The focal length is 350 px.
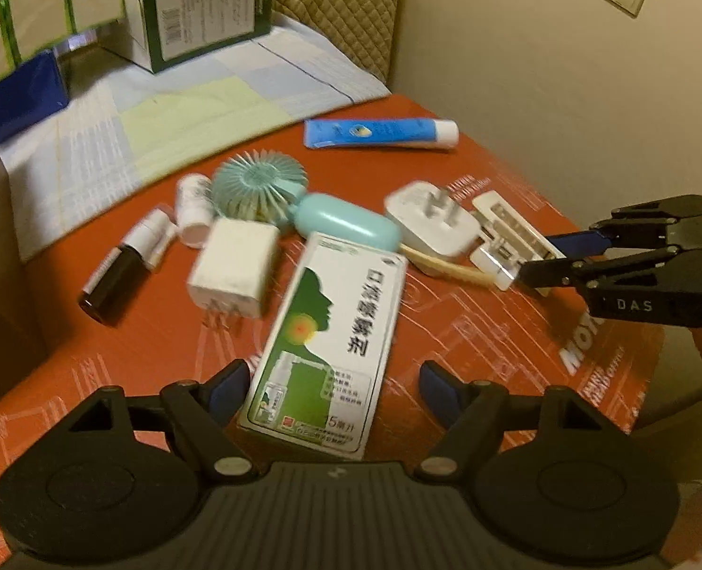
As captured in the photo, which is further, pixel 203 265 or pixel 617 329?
pixel 617 329

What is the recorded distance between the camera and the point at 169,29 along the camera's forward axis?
1.005ft

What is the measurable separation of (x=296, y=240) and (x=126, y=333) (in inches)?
4.95

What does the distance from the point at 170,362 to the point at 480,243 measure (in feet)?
0.709

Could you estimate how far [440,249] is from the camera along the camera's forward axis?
21.1 cm

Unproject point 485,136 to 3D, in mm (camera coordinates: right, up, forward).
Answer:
(349, 379, 803)

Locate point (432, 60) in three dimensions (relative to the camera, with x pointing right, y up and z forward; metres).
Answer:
(0.221, 0.587, 0.771)

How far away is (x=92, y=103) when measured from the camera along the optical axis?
0.973 feet

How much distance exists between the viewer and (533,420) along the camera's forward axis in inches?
3.53

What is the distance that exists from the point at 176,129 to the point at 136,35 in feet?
0.683

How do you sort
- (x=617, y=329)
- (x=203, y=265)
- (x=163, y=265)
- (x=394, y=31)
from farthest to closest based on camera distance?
(x=394, y=31) > (x=617, y=329) > (x=163, y=265) > (x=203, y=265)

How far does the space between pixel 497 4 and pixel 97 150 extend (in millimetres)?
824

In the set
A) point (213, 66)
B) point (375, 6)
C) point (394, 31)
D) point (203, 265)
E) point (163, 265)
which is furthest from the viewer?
point (394, 31)

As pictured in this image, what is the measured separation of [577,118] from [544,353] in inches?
26.50

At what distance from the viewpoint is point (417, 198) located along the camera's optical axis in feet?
0.756

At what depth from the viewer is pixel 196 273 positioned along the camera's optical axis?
178 mm

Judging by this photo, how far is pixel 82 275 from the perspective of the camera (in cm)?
19.2

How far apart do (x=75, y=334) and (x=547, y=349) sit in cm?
31.2

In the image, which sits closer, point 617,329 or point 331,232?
point 331,232

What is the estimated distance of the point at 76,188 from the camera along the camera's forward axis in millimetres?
226

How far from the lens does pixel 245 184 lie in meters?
0.209

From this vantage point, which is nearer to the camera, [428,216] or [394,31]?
[428,216]

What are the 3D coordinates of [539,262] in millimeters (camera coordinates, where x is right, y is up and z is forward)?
(123, 14, 204)
